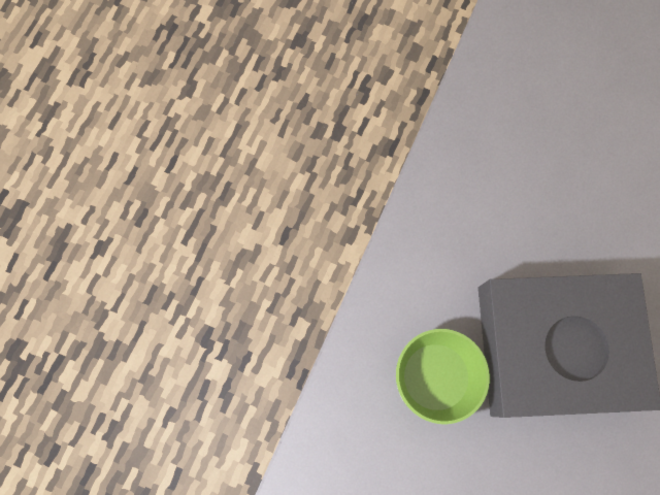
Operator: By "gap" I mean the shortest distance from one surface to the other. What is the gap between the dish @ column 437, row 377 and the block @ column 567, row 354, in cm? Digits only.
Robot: 0.5
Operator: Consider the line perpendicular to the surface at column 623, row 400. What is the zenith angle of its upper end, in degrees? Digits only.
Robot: 0
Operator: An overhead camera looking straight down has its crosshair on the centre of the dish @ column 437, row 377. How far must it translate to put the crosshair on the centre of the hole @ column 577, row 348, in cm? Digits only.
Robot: 9.3
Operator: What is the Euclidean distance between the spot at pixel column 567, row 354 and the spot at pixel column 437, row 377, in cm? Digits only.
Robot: 9.1
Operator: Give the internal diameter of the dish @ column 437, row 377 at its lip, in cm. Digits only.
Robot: 6.1
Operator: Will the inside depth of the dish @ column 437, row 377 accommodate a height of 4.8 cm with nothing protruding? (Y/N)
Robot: N.
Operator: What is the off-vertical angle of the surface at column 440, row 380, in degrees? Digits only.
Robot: 90
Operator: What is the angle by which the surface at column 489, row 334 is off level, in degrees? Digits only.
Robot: 90
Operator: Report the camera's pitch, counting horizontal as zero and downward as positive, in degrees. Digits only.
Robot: 77
